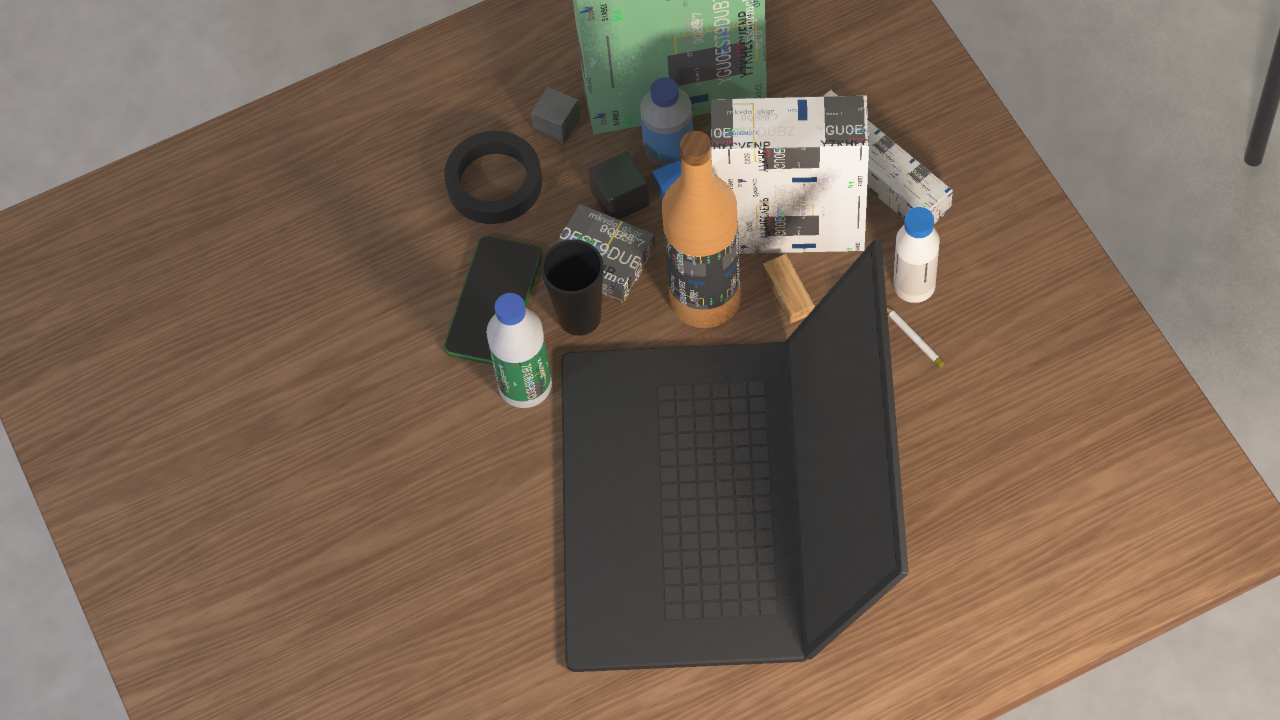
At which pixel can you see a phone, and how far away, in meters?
(482, 289), 2.828 meters

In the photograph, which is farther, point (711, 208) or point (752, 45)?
point (752, 45)

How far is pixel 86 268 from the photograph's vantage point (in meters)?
2.877

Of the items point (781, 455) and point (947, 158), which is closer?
point (781, 455)

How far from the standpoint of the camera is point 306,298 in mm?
2844

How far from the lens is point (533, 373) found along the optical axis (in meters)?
2.709

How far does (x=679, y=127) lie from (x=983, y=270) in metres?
0.360

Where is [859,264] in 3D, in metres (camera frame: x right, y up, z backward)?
(0.218, 0.095, -2.620)

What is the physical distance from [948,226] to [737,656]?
21.65 inches

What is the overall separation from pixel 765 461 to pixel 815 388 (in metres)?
0.095

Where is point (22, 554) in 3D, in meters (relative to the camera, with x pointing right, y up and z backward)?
(-0.881, -0.277, -3.759)

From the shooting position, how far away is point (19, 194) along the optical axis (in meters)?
4.049

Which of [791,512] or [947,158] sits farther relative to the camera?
[947,158]

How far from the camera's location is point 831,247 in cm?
282.8

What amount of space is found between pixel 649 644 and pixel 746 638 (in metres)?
0.097

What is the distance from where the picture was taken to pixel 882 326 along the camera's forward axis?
2.549 meters

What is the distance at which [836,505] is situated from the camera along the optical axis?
2.586 m

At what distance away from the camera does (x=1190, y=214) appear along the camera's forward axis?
3922 millimetres

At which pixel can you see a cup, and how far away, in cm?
(574,284), 279.8 cm
